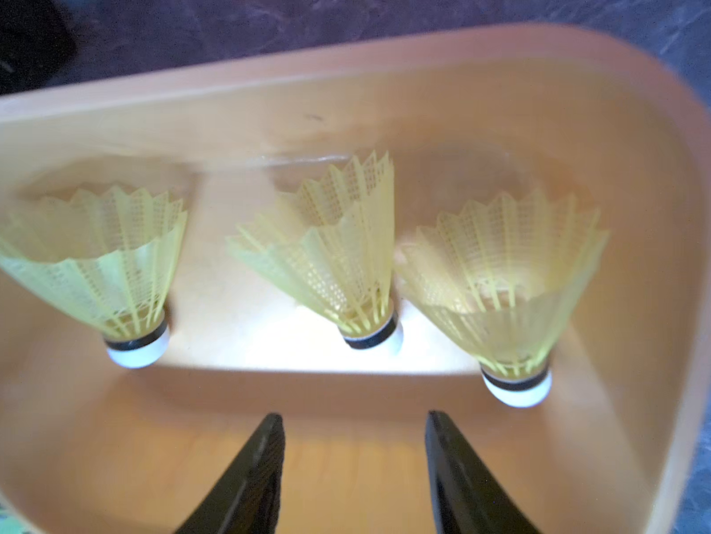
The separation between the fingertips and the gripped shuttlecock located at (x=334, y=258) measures 52 mm.
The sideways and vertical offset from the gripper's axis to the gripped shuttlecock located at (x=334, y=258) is 7 mm to the left and 47 mm up.
